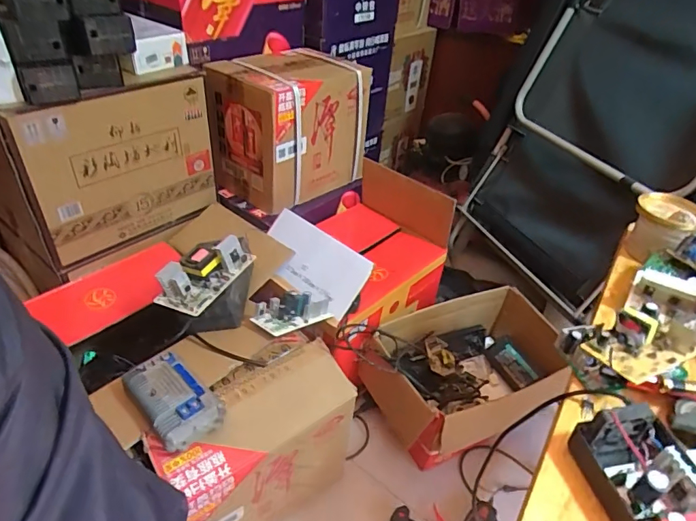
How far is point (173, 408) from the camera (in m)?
0.66
